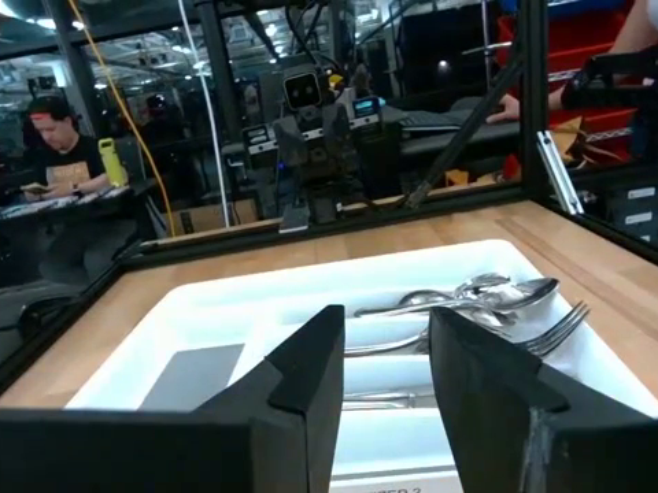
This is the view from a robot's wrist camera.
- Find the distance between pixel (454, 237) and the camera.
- ~25.7 inches.
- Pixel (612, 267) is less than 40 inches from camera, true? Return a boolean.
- True
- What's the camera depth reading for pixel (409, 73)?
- ~119.5 inches.
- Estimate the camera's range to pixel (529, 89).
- ~27.8 inches.
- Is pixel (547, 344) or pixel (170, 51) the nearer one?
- Pixel (547, 344).
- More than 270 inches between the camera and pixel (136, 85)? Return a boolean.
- False
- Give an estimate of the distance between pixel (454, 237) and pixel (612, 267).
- ~8.9 inches.
